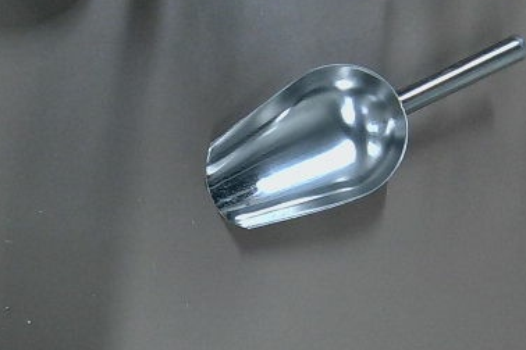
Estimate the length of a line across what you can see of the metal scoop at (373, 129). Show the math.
Physical size ~ 8.7 cm
Edges: (331, 65), (398, 165)
Size in the image = sqrt((398 - 331)**2 + (165 - 65)**2) = 120 px
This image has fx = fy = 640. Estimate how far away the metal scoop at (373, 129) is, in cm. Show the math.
Distance = focal length * physical size / size in the image = 640 * 8.7 / 120 = 46.4 cm
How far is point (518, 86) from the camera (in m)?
0.505
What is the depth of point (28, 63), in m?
0.495
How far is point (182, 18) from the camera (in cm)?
50.1
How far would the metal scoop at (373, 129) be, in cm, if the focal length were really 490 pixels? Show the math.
Distance = focal length * physical size / size in the image = 490 * 8.7 / 120 = 35.5 cm
